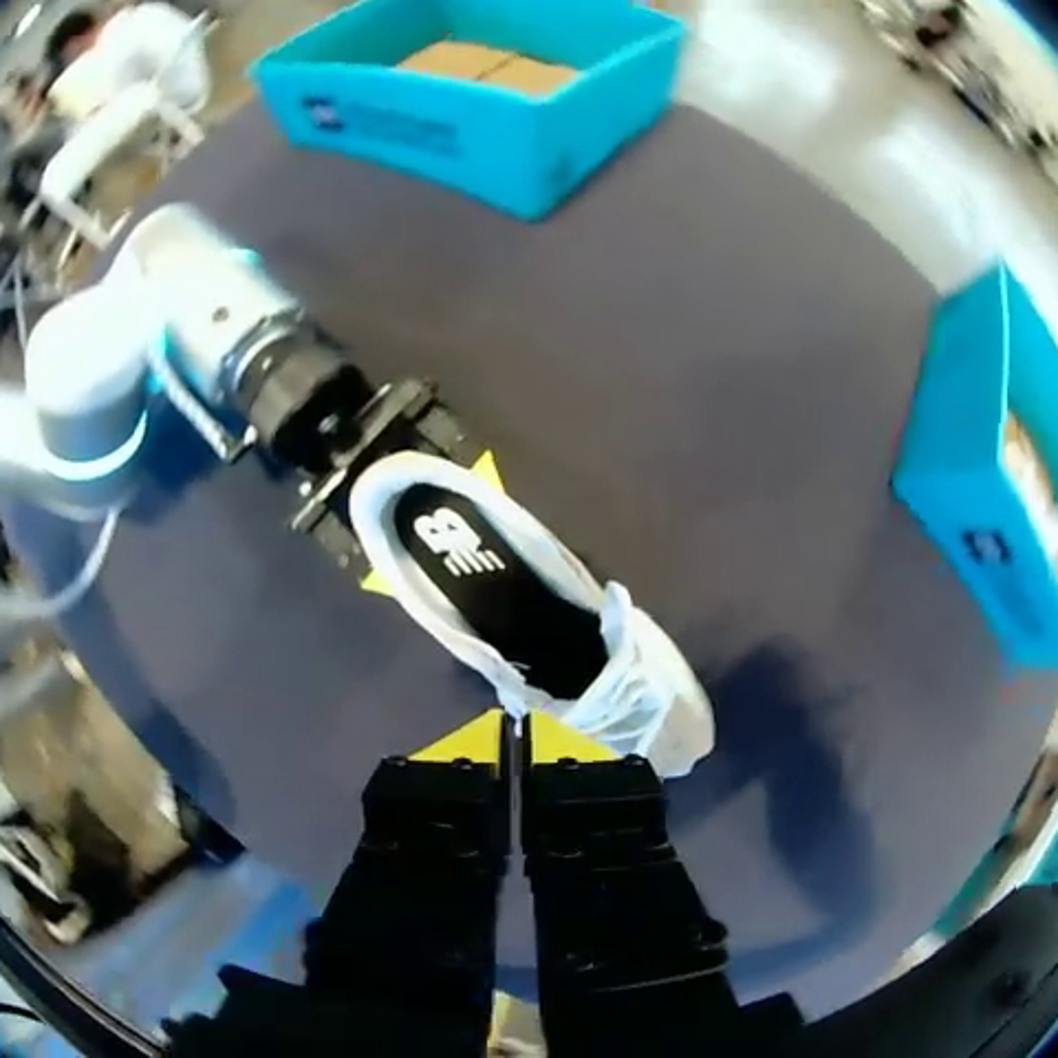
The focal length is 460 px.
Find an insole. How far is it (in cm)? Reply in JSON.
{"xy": [538, 629], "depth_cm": 30.5}
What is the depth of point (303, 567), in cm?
33.8
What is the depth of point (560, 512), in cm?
33.9
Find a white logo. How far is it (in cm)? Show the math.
Pixel: (450, 538)
Endpoints: (429, 516), (482, 572)
Size in the image = sqrt((482 - 429)^2 + (572 - 516)^2) = 77 px
Real size: about 5.0 cm
Depth = focal length * real size / size in the image = 460 * 5.0 / 77 = 29.9 cm
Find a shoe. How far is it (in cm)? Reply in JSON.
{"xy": [490, 583], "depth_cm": 30.1}
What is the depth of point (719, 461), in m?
0.34
